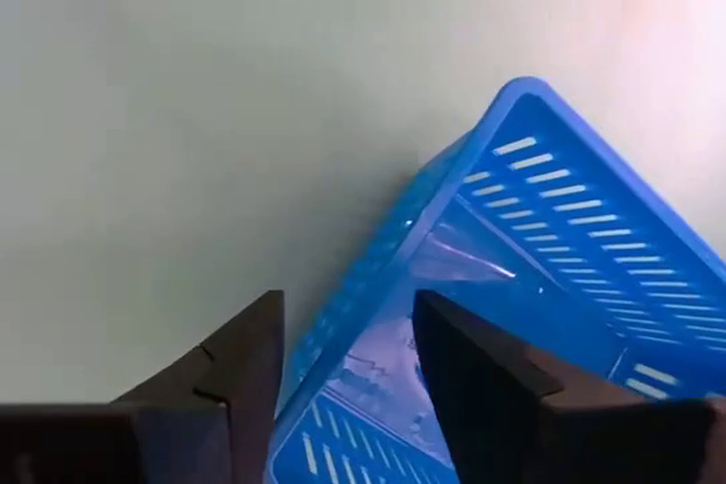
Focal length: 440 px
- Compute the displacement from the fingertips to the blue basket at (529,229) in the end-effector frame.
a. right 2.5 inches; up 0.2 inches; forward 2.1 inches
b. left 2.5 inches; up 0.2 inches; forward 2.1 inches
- a
